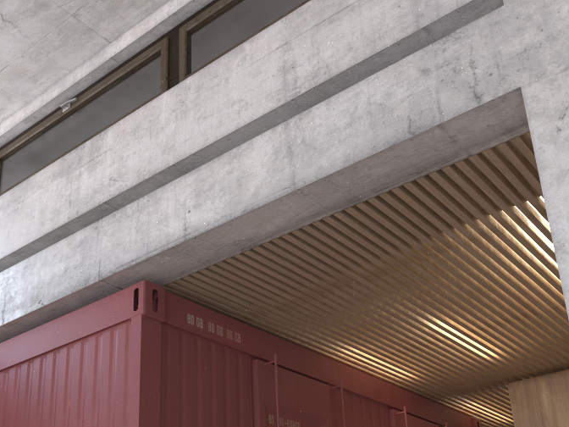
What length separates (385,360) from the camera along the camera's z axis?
6194mm

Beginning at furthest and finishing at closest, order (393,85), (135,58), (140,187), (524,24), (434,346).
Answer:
(434,346) → (135,58) → (140,187) → (393,85) → (524,24)

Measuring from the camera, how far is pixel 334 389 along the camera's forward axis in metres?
5.83

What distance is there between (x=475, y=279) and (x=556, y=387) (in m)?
2.27

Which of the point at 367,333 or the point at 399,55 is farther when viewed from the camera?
the point at 367,333

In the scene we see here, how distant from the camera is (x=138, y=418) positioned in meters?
4.06

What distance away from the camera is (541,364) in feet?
21.4

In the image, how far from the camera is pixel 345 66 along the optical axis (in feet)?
12.9

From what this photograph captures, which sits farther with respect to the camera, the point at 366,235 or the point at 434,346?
the point at 434,346

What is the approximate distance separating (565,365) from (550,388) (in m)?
0.27

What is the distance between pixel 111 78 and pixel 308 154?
2244mm

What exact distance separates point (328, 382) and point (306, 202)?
2300 mm

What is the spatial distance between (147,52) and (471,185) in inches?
101

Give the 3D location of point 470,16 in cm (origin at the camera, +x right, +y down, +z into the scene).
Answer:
(87, -91, 366)

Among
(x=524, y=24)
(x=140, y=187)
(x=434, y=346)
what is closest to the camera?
(x=524, y=24)

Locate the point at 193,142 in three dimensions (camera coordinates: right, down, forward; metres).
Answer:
(-0.54, -0.41, 4.51)

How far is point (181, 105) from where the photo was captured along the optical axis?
4.72 metres

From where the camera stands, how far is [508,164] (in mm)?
3780

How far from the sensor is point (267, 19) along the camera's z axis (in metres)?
4.67

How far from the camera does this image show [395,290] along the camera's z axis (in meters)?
4.95

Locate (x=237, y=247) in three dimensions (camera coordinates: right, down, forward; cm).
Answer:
(-27, 20, 432)

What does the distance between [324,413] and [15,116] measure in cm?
340

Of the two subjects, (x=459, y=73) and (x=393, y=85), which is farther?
(x=393, y=85)
